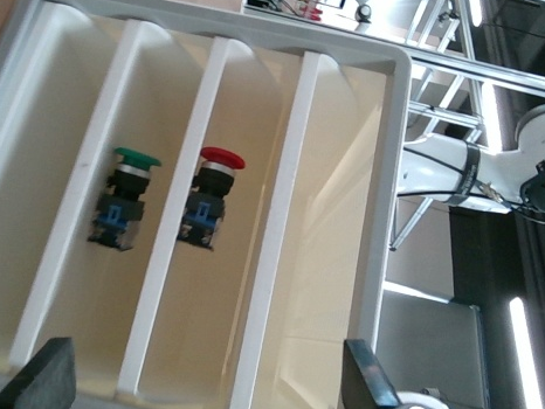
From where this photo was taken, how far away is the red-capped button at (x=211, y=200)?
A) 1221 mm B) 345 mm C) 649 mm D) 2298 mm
B
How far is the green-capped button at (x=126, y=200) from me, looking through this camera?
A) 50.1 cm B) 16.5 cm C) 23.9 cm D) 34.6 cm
D
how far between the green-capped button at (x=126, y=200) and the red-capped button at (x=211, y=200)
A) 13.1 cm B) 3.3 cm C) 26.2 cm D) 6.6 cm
D
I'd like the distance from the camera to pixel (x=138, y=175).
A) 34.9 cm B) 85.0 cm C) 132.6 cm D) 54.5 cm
A
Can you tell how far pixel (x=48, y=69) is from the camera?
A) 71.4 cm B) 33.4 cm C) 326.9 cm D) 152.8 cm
B
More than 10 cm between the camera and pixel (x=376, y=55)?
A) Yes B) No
A
